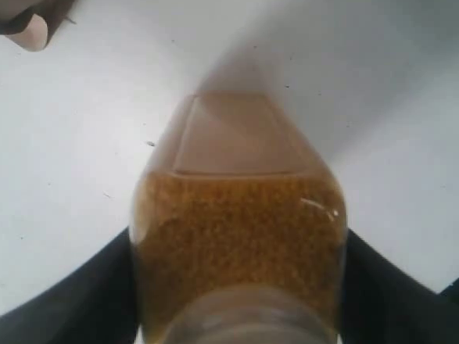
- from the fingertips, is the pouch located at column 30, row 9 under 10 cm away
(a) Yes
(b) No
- b
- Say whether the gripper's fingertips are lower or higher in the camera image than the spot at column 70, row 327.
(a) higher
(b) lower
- a
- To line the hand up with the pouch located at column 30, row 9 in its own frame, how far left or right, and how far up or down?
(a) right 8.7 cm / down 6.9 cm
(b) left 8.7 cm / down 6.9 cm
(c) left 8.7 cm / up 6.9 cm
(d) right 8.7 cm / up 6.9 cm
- c
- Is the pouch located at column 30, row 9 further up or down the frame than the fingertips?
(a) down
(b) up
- b
